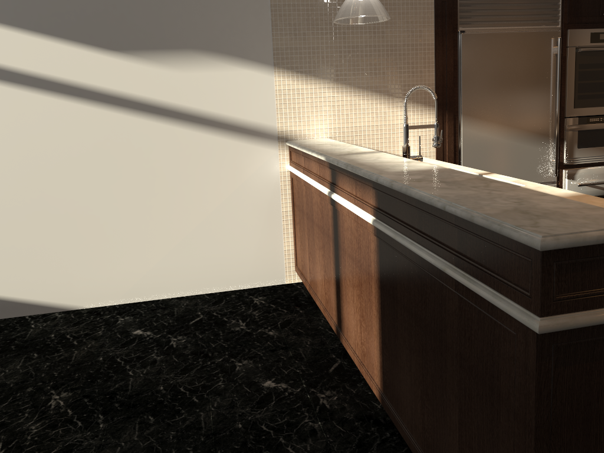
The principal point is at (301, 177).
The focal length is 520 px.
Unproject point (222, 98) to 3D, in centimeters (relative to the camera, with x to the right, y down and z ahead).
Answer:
(-56, -56, 369)

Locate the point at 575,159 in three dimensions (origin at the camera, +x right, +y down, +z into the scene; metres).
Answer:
(2.28, -0.15, 4.35)

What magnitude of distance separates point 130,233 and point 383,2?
8.15 ft

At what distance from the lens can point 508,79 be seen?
414 cm

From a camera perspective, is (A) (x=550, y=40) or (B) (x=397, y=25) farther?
(A) (x=550, y=40)

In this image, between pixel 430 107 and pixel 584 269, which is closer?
pixel 584 269

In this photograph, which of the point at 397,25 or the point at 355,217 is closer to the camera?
the point at 355,217

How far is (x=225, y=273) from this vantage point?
153 inches

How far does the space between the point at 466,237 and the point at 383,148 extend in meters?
2.61

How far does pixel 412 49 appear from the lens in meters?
3.94

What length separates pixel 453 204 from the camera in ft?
4.74

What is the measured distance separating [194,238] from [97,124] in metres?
1.04

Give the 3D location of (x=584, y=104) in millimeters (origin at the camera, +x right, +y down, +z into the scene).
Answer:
(2344, -602, 4317)

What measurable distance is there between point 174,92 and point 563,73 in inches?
121

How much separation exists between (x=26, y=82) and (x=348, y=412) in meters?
2.83

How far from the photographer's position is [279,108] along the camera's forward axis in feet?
12.4

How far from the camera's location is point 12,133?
3.43 m

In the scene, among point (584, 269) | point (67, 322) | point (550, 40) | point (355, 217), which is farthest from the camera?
point (550, 40)

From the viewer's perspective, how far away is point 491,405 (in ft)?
4.47

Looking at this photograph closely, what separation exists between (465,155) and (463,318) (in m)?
2.87

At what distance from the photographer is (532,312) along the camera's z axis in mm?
1149

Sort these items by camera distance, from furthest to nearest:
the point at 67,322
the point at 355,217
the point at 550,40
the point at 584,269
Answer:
the point at 550,40
the point at 67,322
the point at 355,217
the point at 584,269

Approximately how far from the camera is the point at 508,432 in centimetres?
130
